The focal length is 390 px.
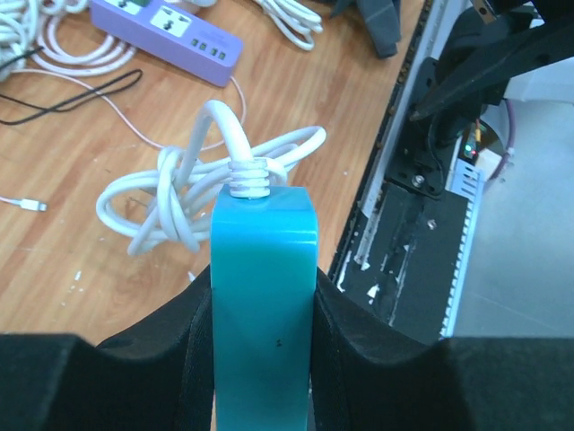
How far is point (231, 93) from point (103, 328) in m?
0.277

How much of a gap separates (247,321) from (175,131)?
333 millimetres

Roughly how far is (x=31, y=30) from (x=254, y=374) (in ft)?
1.419

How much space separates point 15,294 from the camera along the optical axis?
31.7 centimetres

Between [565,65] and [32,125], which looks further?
[32,125]

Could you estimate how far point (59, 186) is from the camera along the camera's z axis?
1.168ft

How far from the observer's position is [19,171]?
351 mm

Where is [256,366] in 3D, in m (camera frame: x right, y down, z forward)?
(-0.009, 0.045, 0.114)

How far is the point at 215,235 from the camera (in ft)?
0.348

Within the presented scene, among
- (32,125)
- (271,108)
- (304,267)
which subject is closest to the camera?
(304,267)

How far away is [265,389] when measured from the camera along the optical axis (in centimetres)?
11.5

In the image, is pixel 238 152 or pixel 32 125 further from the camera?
pixel 32 125

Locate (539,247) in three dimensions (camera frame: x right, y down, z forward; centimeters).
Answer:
(29.3, 3.7, 46.1)

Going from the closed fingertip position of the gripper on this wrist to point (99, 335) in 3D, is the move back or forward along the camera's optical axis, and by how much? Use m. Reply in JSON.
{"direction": "forward", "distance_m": 0.173}

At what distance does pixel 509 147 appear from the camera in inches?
19.57

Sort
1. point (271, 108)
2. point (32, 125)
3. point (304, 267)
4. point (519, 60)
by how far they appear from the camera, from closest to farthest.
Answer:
point (304, 267), point (519, 60), point (32, 125), point (271, 108)

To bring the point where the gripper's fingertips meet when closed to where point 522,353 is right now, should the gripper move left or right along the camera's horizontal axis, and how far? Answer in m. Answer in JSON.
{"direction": "right", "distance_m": 0.029}

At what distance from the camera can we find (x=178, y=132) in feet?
1.327

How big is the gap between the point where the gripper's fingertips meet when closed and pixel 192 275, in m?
0.227

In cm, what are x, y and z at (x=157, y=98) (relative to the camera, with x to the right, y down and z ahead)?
(-14.0, -12.6, 41.2)

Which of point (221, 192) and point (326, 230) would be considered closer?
point (221, 192)

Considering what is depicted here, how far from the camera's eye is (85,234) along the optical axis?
0.347 metres

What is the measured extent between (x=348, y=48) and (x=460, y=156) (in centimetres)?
19.6

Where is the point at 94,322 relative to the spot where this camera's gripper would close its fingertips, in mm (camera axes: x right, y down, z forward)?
(-158, 72, 175)

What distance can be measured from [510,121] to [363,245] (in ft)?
0.922

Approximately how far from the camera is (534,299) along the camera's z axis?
1.422 feet

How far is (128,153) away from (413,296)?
323mm
